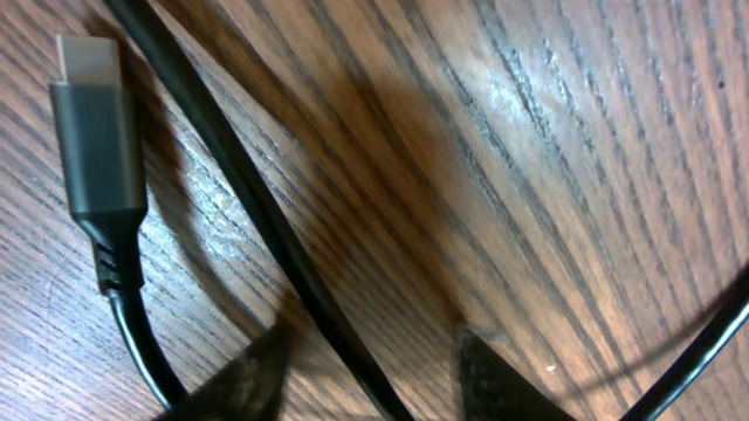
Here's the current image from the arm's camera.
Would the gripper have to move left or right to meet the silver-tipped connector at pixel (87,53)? left
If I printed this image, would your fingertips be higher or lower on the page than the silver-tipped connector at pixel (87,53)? lower
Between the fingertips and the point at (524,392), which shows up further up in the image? the fingertips
